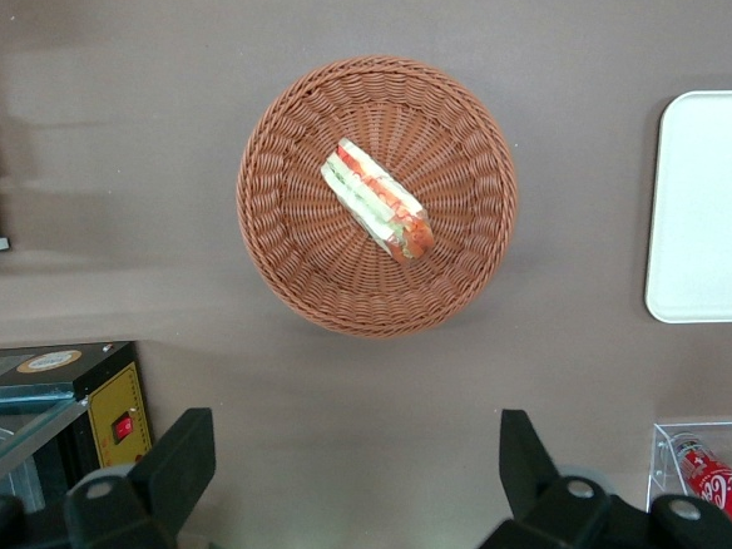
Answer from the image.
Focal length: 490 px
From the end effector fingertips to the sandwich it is 315 mm.
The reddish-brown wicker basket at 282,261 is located 403 mm from the end effector's fingertips.
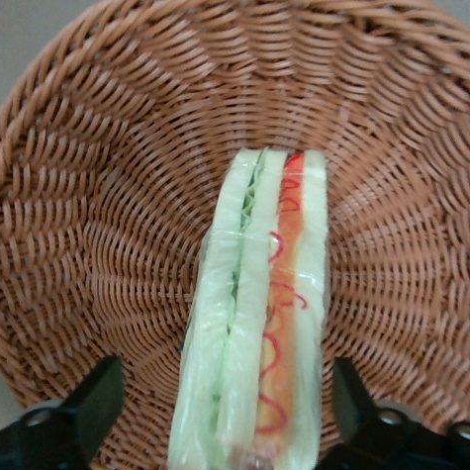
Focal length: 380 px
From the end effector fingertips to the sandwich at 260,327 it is 36 mm.
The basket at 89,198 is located 138 mm from the end effector's fingertips.
